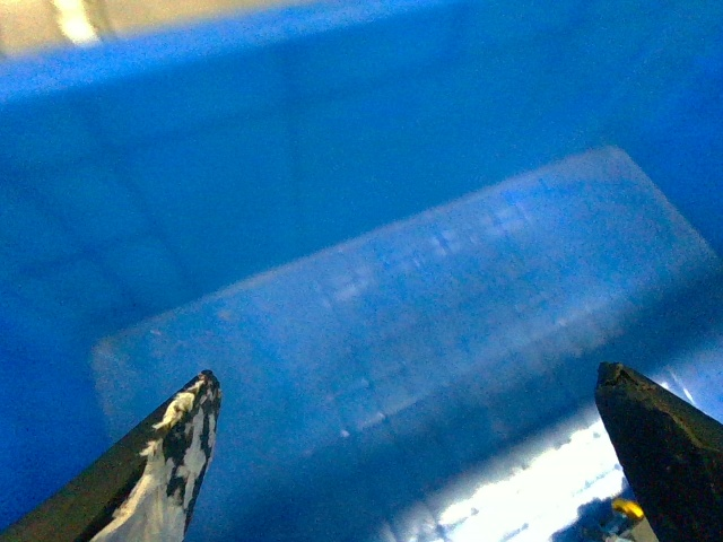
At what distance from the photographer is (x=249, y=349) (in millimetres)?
268

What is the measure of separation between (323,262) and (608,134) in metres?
0.24

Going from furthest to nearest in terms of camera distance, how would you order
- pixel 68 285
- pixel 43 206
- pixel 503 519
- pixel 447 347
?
pixel 447 347 → pixel 503 519 → pixel 68 285 → pixel 43 206

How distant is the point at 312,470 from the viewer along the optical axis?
248 mm

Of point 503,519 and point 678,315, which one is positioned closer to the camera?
point 503,519

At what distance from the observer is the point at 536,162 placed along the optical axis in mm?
340

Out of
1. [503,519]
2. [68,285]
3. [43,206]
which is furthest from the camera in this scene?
[503,519]

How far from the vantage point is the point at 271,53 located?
0.16 meters

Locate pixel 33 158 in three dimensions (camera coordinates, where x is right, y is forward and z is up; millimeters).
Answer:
(-112, 149, 41)

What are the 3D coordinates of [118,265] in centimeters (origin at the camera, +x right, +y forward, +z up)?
(-12.0, 21.5, 0.8)

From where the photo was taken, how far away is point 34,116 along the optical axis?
0.457 feet

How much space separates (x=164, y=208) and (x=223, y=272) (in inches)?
2.90

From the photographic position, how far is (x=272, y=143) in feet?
0.63

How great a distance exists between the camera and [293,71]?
0.17 meters

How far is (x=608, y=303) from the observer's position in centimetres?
31.2

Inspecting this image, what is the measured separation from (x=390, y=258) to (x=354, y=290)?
0.03 meters

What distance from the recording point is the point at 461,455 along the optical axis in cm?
26.0

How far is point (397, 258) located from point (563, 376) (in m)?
0.13

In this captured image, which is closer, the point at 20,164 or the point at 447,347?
the point at 20,164

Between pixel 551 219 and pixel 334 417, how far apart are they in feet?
0.69

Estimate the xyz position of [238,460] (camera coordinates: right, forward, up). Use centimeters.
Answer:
(-7.2, 24.5, -9.5)

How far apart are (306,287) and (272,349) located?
4.4 centimetres

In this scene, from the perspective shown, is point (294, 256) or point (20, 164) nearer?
point (20, 164)
